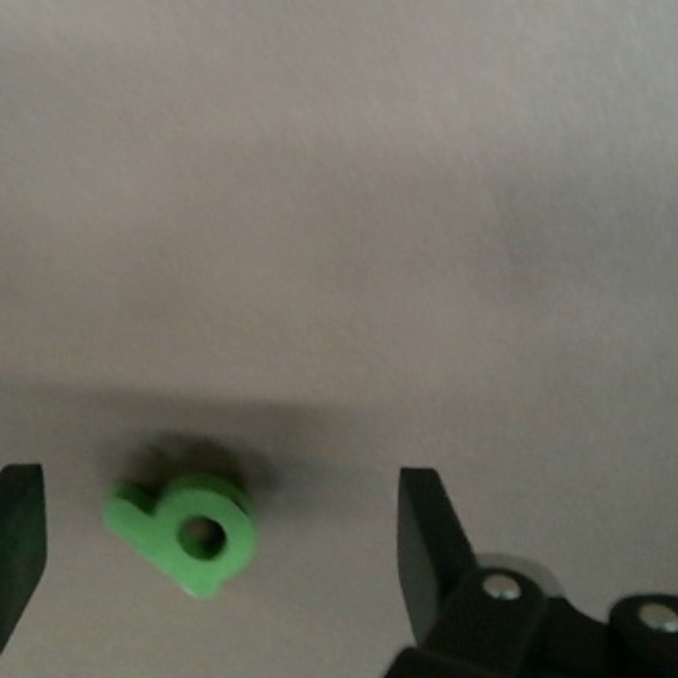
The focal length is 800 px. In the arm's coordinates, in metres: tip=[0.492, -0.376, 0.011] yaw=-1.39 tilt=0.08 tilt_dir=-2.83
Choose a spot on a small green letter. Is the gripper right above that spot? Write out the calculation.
Small green letter: at (185, 522)
Spot straight below the gripper: (221, 502)
Gap right in the picture ≈ -0.008 m
Gap up in the picture ≈ -0.007 m
Picture right, in the arm's axes = (cos(yaw), sin(yaw)) = (cos(-1.39), sin(-1.39)) = (0.180, -0.984)
Picture up, in the arm's axes = (-sin(yaw), cos(yaw)) = (0.984, 0.180)
Move = gap right × picture right + gap up × picture up = -0.008 × (0.180, -0.984) + (-0.007) × (0.984, 0.180) = (-0.008, 0.007) m
Target = tip + move = (0.492, -0.376) + (-0.008, 0.007) = (0.484, -0.369) m
Distance to move = √((-0.008)² + 0.007²) = 0.011 m
Lined up (within 0.02 m)? 0.011 < 0.02, so yes
